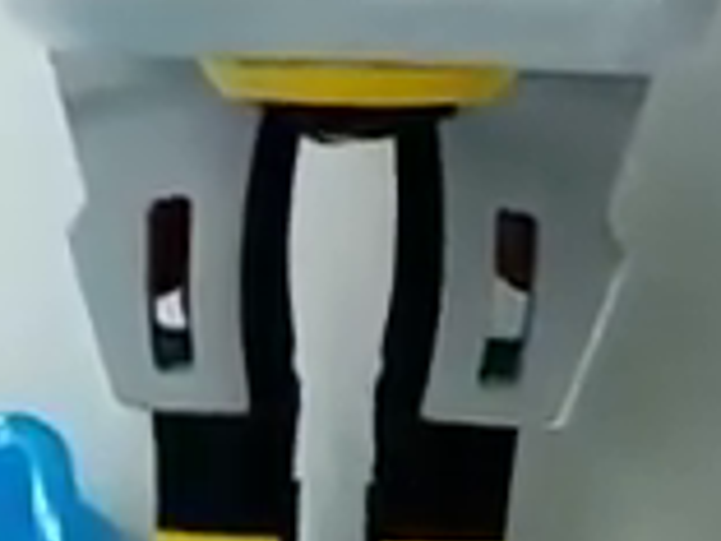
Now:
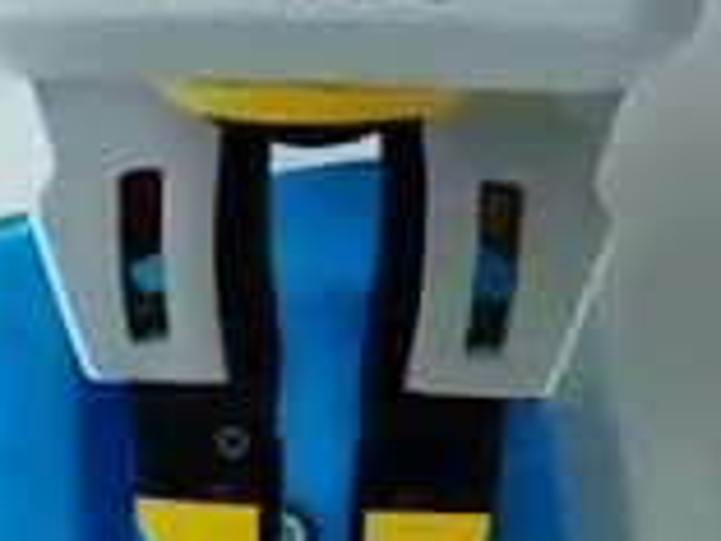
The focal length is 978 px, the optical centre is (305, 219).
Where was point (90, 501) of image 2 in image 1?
out of view
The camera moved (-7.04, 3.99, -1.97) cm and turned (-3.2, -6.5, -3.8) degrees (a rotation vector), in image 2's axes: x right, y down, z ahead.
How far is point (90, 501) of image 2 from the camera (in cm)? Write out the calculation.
Same point in image 1: out of view, so can't triangulate
Depth ≈ 23.5 cm
